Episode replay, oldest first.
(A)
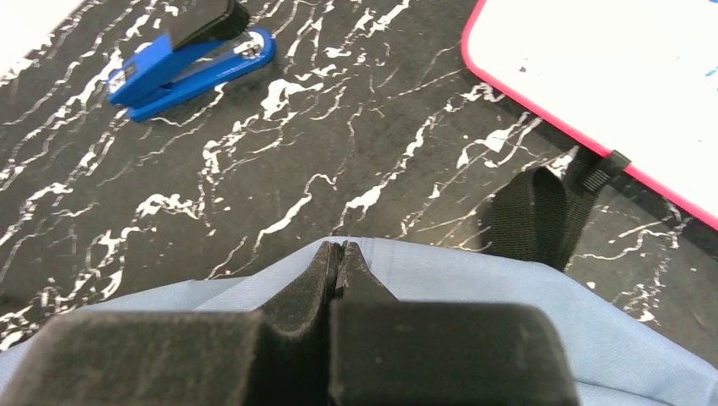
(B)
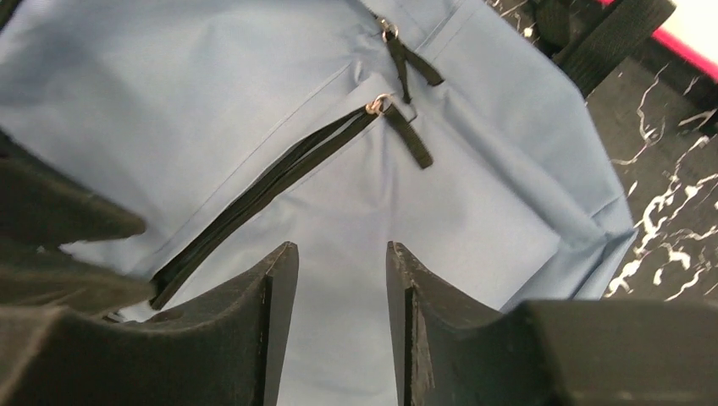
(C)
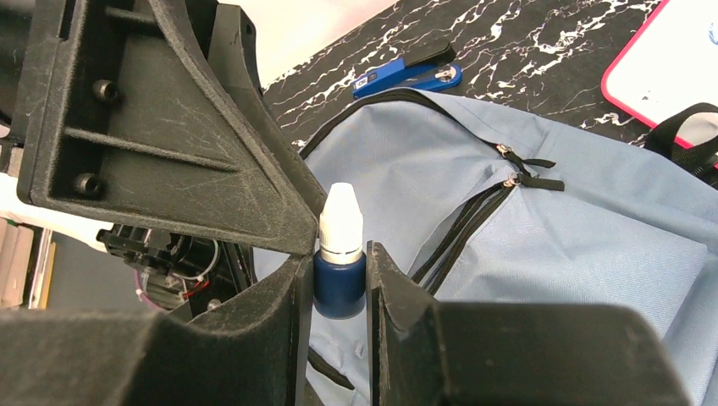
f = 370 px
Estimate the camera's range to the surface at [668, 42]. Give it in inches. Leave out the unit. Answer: 14.2
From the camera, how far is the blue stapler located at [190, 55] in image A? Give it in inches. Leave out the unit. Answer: 11.9
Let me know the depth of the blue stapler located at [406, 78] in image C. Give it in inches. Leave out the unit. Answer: 19.7
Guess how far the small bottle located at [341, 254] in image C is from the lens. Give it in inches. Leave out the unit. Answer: 5.1
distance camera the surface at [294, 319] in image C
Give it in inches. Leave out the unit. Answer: 3.8
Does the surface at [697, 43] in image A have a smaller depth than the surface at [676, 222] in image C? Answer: Yes
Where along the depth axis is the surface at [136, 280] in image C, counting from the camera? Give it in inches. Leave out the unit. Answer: 20.8
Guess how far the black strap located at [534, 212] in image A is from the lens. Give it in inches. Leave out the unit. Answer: 9.1
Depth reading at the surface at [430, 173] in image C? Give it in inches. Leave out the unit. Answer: 15.4
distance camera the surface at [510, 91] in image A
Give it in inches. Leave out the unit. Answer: 10.4
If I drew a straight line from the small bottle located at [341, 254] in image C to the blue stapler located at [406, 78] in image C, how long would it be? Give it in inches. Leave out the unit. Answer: 16.6
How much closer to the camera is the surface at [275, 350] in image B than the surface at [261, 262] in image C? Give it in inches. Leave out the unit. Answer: 10.8
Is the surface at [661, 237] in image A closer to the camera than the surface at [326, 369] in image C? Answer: Yes
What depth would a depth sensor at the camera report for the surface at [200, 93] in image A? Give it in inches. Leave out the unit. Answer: 13.4
